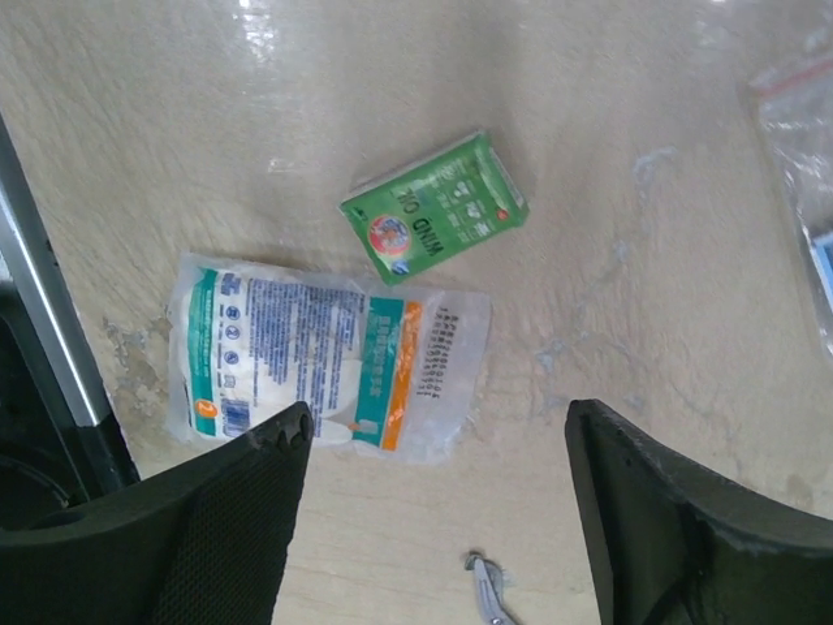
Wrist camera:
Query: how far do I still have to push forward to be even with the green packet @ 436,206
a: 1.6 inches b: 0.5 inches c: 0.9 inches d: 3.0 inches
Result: d
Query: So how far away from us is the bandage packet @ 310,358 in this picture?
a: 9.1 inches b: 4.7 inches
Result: a
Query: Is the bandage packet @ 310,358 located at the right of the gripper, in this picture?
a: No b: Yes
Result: a
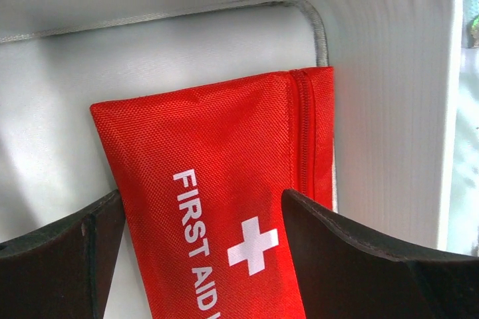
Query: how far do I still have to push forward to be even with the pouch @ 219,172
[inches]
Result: 0.4 inches
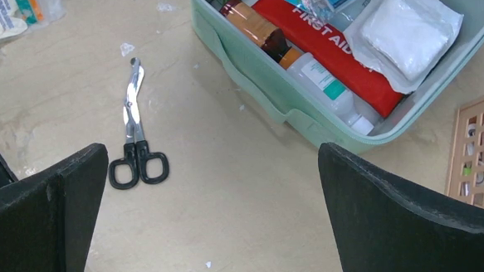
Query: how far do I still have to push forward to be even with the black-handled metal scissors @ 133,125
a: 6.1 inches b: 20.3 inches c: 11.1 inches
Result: a
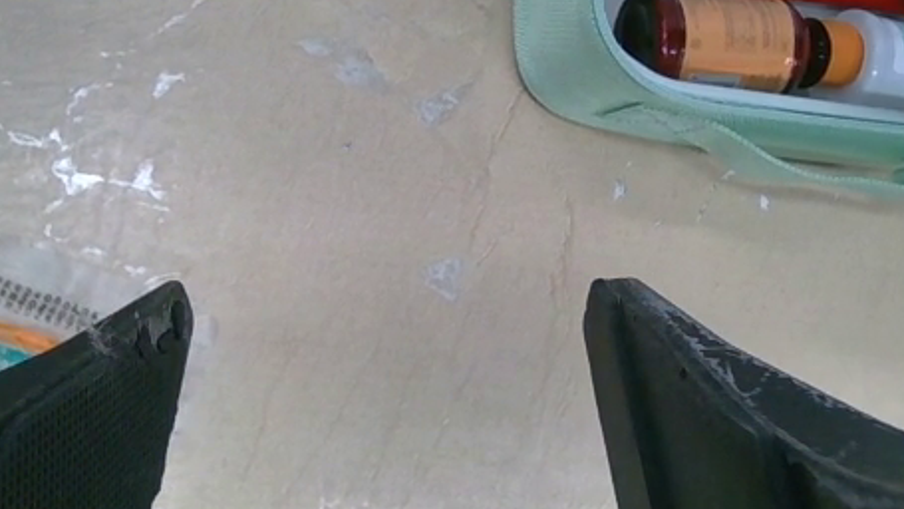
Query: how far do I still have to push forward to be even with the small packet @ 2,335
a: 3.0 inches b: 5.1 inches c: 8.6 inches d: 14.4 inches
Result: a
